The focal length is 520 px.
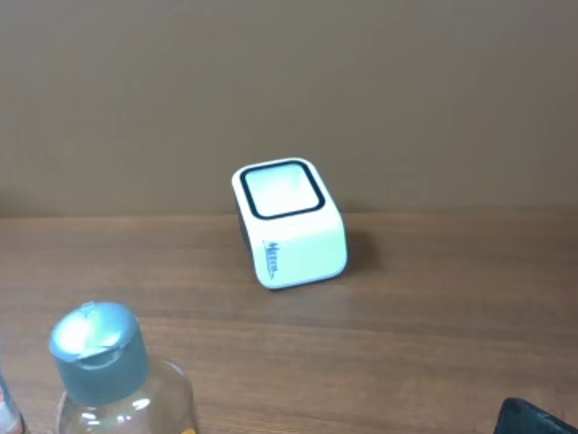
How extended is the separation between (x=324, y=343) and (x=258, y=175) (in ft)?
0.66

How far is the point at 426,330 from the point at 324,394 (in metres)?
0.11

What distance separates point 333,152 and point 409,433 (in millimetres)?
359

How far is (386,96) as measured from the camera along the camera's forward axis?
1.896 feet

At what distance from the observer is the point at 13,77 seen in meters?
0.65

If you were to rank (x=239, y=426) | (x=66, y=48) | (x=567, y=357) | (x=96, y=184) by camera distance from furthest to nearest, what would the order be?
(x=96, y=184), (x=66, y=48), (x=567, y=357), (x=239, y=426)

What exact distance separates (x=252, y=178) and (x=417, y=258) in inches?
7.25

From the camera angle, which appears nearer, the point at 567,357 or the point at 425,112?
the point at 567,357

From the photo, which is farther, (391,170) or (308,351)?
(391,170)

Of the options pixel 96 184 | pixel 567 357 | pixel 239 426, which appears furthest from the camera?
pixel 96 184

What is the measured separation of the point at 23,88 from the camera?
656mm

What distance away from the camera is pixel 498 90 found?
0.56 metres

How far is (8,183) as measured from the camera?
729mm

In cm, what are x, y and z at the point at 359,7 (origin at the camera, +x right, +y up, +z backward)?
(7.1, 21.4, -54.4)

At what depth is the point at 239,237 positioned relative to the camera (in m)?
0.61

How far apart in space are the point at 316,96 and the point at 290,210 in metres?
0.16

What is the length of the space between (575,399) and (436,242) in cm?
23.0

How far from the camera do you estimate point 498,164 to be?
1.932 feet

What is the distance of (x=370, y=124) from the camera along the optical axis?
0.59 m

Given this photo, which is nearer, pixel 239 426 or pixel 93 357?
pixel 93 357

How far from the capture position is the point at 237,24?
0.57m

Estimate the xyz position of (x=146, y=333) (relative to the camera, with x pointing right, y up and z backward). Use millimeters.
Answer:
(-127, -104, -449)

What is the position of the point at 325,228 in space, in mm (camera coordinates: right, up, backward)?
(34, -11, -491)
